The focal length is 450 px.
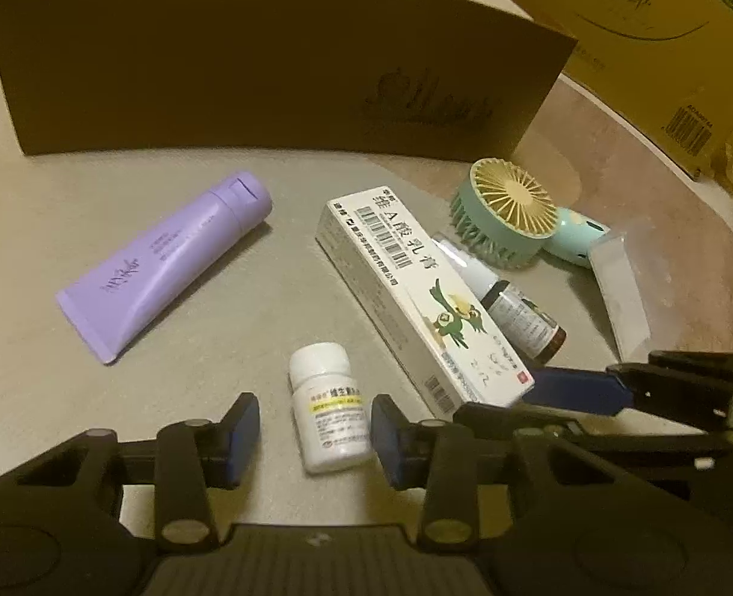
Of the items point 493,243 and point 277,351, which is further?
point 493,243

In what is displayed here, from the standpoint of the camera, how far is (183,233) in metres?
0.189

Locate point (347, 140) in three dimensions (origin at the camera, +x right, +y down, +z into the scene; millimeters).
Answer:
(-11, -100, 273)

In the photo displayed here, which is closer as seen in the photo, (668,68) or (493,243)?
(493,243)

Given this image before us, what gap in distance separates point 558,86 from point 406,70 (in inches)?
13.37

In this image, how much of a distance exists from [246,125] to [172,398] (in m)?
0.162

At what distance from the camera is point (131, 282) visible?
0.582 feet

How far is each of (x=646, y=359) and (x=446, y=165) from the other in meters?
0.195

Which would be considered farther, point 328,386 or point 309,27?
point 309,27

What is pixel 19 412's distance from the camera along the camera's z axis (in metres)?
0.145

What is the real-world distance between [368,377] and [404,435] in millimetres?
96

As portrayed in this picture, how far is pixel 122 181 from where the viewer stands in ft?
0.725

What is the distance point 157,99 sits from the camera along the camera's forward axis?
210 mm

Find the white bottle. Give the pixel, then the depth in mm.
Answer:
[330, 406], 163 mm

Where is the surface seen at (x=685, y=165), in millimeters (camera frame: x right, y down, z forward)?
(426, -169, 463)

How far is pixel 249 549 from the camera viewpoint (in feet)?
0.183

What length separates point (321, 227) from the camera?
0.227 m

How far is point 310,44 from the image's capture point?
0.206 metres
